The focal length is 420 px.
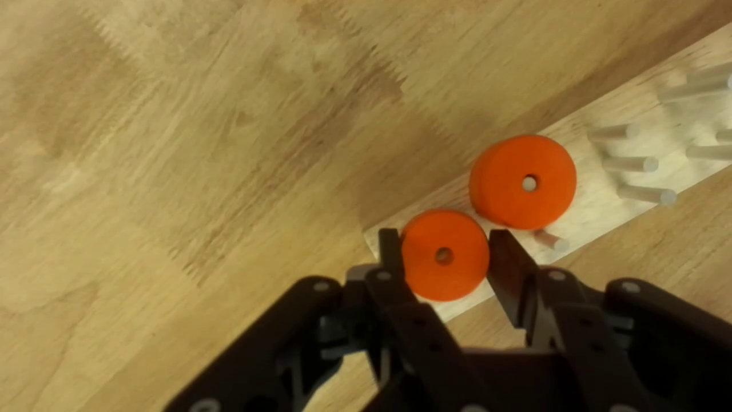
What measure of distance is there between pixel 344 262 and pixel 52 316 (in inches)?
5.51

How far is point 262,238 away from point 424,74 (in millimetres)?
105

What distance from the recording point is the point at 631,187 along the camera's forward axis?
0.184m

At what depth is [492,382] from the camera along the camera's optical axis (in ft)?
0.283

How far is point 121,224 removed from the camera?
7.62 inches

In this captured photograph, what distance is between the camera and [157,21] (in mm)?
184

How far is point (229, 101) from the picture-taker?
188 millimetres

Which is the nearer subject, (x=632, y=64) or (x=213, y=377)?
(x=213, y=377)

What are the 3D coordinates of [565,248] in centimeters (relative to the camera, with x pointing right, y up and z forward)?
(8.6, -1.8, 18.3)

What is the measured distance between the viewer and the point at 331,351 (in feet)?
0.386

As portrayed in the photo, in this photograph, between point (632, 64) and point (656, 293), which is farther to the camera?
point (632, 64)

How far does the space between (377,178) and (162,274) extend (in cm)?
11.0

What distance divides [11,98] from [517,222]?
0.227 metres

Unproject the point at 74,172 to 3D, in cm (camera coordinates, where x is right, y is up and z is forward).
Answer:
(-13.3, 1.6, 19.1)

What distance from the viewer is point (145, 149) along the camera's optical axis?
0.190m

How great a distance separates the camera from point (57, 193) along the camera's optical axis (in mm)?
192

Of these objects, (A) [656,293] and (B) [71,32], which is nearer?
(A) [656,293]

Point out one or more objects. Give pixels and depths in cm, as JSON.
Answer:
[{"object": "rod", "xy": [529, 183], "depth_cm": 16.8}, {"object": "rack", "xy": [591, 209], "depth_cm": 19.1}]
